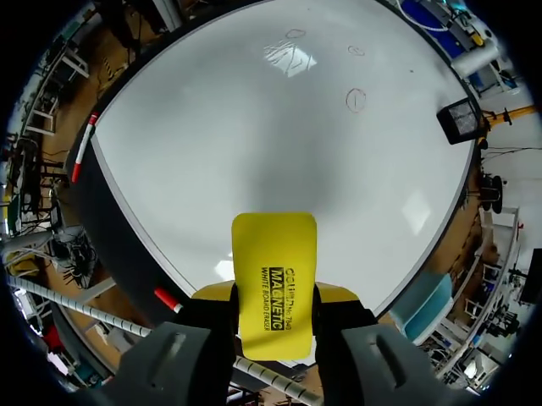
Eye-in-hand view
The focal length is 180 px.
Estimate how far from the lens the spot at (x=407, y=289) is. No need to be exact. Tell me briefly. Close to 22 cm.
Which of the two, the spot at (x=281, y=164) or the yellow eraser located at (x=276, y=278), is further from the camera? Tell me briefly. Probably the spot at (x=281, y=164).
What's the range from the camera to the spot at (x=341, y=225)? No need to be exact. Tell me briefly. Somewhere near 20 cm.
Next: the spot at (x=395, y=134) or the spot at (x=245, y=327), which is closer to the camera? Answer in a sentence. That would be the spot at (x=245, y=327).
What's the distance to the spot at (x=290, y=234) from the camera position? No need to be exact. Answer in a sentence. The depth is 9 cm.
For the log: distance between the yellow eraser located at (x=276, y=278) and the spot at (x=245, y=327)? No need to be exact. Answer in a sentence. It's about 4 cm.
